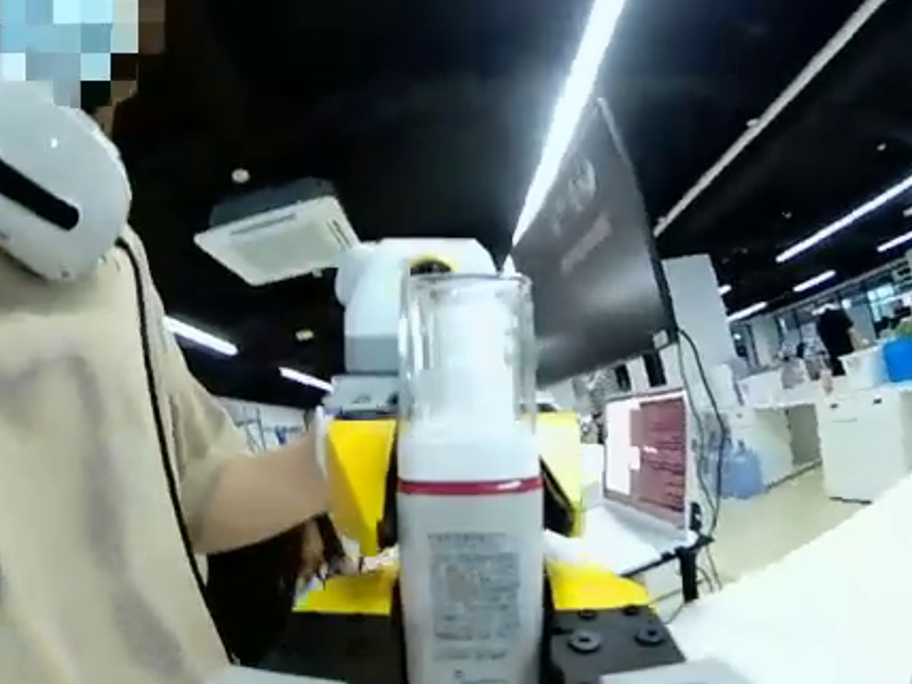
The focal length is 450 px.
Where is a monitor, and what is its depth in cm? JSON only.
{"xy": [649, 457], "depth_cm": 73.0}
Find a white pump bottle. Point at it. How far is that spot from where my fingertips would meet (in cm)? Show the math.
Where the fingertips would meet: at (511, 549), depth ≈ 12.8 cm
White pump bottle: at (468, 606), depth ≈ 8.0 cm
Forward = object depth - fingertip depth = 8.0 - 12.8 = -4.8 cm
Right of the fingertips ≈ -1.2 cm
Down from the fingertips ≈ -0.8 cm
Straight-line distance = sqrt(forward^2 + right^2 + down^2) = sqrt((-4.8)^2 + (-1.2)^2 + (-0.8)^2) = 5.0 cm
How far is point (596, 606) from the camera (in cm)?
8.2
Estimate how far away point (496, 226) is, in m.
3.338
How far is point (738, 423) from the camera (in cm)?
329.7
